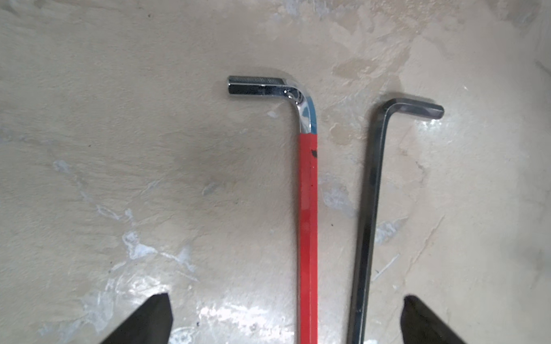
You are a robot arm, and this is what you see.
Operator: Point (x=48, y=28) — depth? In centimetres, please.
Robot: 14.0 centimetres or so.
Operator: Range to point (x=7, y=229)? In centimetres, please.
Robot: That's 14.1 centimetres.
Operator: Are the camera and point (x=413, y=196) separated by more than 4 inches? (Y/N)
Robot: Y
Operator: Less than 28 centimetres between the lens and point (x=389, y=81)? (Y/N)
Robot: Y
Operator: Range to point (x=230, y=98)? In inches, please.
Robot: Close to 6.1 inches.
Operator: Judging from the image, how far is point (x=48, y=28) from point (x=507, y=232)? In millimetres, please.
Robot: My estimate is 299 millimetres.
